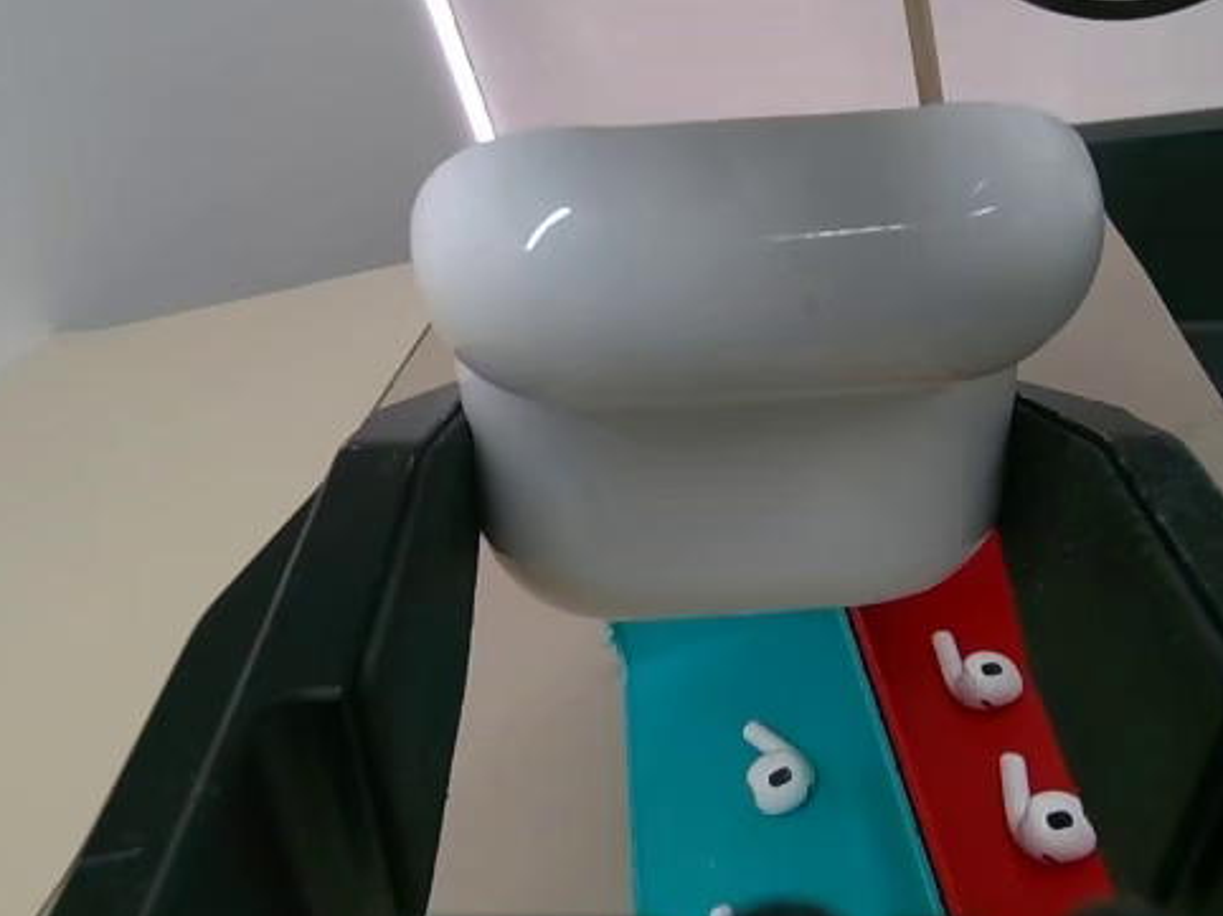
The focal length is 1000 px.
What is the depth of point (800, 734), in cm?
27.0
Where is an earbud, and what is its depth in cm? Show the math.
Location: (1051, 828)
Edges: (1017, 754), (1065, 860)
Size in the image = √((1065 - 1017)² + (860 - 754)²) = 116 px
Physical size ≈ 2.6 cm
Distance from the camera = focal length × physical size / size in the image = 1000 × 2.6 / 116 = 22.4 cm
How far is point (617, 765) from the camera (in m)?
0.282
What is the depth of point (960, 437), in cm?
8.4
